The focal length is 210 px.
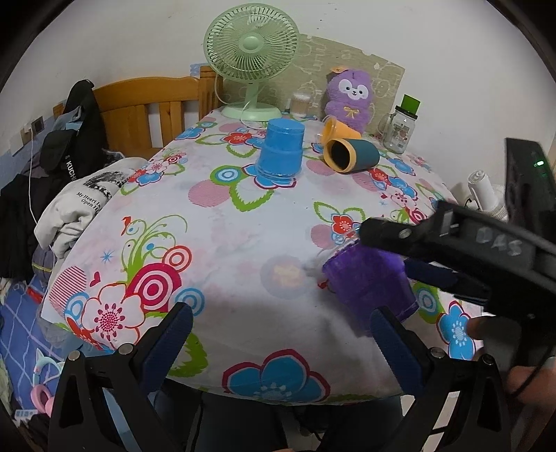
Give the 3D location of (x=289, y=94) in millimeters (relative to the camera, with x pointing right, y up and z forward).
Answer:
(33, 475, 565)

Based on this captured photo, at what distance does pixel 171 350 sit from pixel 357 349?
14.6 centimetres

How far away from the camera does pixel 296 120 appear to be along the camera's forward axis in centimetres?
55.3

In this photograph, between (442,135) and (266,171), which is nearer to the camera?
(266,171)

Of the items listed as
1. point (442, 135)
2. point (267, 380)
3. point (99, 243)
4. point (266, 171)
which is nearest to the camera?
point (267, 380)

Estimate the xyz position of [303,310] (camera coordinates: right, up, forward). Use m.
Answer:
(0.020, -0.059, 0.177)

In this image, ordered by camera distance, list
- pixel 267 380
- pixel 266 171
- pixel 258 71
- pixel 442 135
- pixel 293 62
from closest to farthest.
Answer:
pixel 267 380 → pixel 266 171 → pixel 258 71 → pixel 293 62 → pixel 442 135

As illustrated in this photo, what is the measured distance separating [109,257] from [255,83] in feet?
1.78

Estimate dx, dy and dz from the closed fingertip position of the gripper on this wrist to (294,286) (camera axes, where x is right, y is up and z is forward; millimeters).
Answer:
(14, -5, 61)

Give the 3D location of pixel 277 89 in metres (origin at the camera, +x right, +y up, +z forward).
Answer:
(-0.007, 0.487, 0.555)

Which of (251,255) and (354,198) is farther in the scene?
(354,198)

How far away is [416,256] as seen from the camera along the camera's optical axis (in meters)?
0.10

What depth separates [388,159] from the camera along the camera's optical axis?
0.47m

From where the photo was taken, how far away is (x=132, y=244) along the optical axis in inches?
7.43

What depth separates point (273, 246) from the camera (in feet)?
0.72

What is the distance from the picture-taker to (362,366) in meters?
0.15

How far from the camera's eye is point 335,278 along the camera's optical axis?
0.16 meters

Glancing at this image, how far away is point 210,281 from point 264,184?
0.17 meters

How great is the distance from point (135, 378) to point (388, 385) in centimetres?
18.4

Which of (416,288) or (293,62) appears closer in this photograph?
(416,288)

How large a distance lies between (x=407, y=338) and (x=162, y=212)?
26.0 centimetres

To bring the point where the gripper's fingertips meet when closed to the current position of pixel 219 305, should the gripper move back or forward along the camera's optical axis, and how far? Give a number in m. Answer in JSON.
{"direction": "forward", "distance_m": 0.038}

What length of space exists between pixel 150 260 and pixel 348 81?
0.65 metres

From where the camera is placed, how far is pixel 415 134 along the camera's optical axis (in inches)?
23.21

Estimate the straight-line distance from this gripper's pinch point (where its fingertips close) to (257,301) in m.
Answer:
0.05

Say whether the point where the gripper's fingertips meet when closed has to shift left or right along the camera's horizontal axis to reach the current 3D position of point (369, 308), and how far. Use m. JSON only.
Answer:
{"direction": "right", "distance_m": 0.068}

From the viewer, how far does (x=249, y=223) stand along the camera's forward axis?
23.7cm
